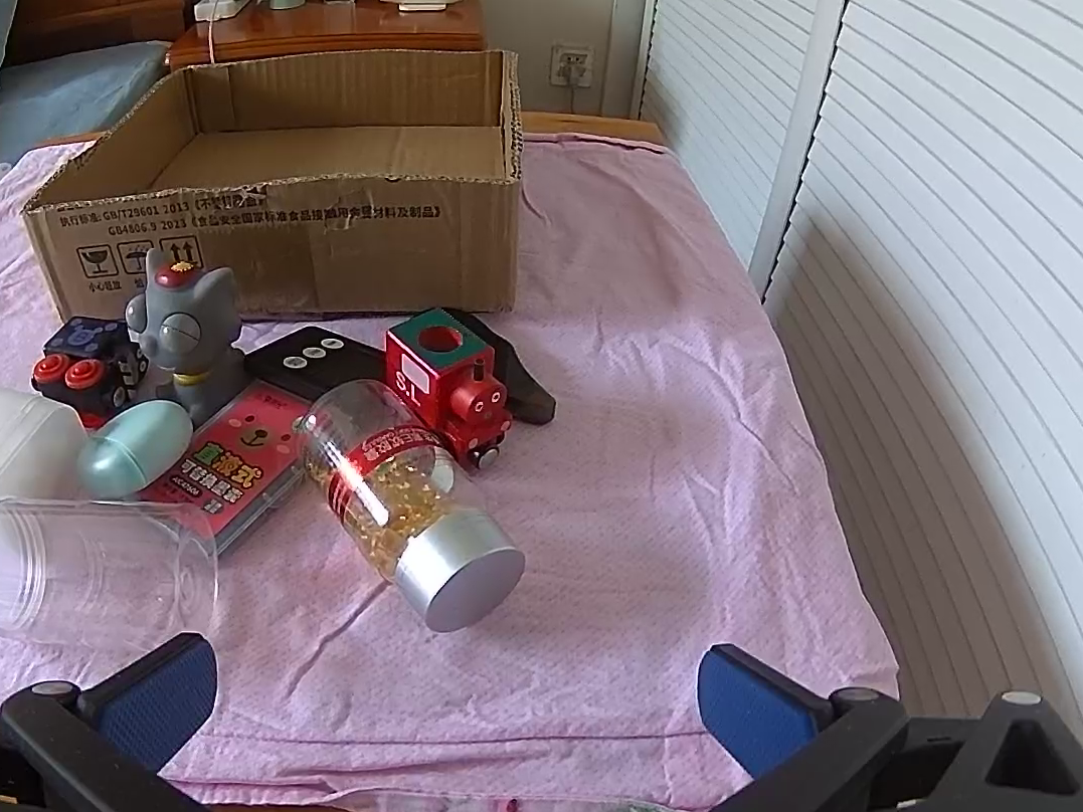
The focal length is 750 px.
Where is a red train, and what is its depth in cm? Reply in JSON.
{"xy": [450, 382], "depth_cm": 27.8}
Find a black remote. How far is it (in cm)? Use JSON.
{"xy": [315, 362], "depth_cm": 32.6}
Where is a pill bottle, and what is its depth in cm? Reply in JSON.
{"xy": [410, 502], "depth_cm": 24.1}
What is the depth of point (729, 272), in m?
0.41
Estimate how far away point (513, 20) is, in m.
1.26
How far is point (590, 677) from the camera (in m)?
0.24
